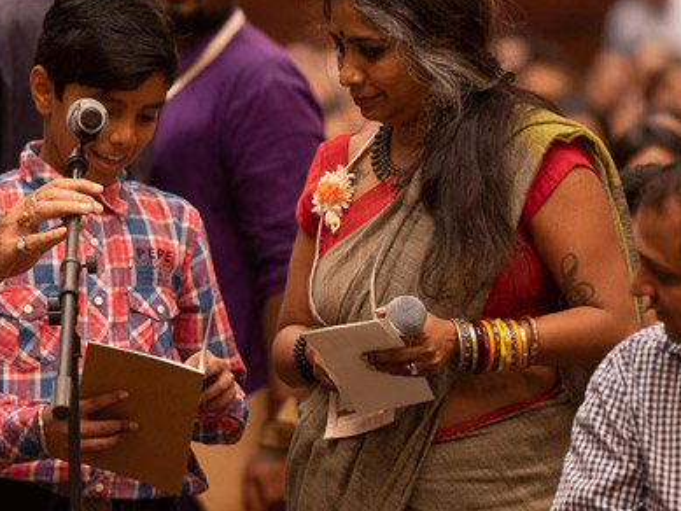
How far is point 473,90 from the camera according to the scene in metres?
5.37

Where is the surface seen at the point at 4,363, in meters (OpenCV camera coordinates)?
(-0.53, 0.17, 5.41)

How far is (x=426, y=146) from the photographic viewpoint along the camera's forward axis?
17.7 ft

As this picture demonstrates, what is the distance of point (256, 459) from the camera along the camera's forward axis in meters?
6.91

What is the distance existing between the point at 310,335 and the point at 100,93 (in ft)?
2.09

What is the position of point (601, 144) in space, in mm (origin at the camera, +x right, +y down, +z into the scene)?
(404, -172, 5336)

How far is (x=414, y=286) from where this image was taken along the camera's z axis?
209 inches

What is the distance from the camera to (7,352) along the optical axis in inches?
213

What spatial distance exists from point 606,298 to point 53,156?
1015mm

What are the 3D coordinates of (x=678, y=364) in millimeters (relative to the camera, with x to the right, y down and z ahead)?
(435, 141, 4446)

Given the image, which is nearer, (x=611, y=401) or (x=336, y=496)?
(x=611, y=401)

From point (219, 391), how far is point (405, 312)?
1.77 feet

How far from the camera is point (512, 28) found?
18.8 feet

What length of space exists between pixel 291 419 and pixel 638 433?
246 cm

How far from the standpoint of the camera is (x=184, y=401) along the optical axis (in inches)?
201

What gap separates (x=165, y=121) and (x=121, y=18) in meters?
1.66

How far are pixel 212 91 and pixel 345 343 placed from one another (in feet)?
7.22

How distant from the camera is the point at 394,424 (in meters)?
5.37

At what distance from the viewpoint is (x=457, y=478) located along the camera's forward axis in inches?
207

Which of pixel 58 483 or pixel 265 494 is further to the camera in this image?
pixel 265 494

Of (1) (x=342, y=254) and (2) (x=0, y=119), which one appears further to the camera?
(2) (x=0, y=119)

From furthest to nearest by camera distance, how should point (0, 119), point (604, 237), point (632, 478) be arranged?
point (0, 119), point (604, 237), point (632, 478)

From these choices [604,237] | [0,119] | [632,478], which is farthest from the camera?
[0,119]
